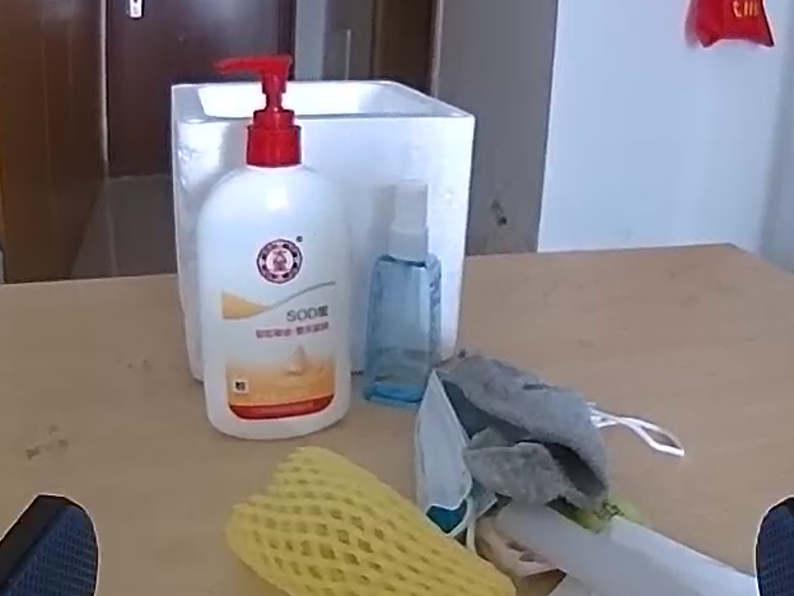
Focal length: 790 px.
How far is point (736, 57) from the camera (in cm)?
191.2
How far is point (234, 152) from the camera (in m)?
0.415
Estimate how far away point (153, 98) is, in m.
3.924
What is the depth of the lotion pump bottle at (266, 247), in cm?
39.5
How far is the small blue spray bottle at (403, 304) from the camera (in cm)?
45.5
